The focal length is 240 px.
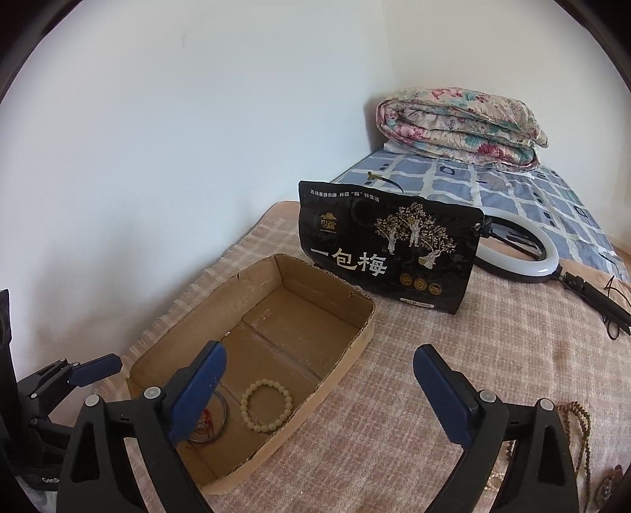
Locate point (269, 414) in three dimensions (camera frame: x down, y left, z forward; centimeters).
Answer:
(14.3, 4.9, 21.5)

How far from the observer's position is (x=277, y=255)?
1.036ft

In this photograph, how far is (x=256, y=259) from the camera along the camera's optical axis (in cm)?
43.4

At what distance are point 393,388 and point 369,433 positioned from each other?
5.5cm

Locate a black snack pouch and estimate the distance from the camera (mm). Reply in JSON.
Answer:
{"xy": [387, 252], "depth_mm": 289}

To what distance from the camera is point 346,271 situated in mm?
331

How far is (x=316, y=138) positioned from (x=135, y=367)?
2.238 ft

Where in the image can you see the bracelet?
[252,393]

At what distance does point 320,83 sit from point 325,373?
739mm

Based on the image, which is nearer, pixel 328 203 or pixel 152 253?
pixel 328 203

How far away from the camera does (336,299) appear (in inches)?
11.25

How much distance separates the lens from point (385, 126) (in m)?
0.826

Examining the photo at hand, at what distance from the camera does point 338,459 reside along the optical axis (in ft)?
0.581

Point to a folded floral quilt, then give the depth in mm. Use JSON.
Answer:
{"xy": [462, 122], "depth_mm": 678}

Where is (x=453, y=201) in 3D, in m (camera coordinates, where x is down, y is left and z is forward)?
(-0.183, -0.342, 0.519)

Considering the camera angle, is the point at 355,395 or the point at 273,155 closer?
the point at 355,395

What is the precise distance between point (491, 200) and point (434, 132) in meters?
0.422

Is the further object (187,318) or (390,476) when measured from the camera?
(187,318)

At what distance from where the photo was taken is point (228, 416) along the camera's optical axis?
0.215 metres

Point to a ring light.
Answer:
(548,260)

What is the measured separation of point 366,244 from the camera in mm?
296
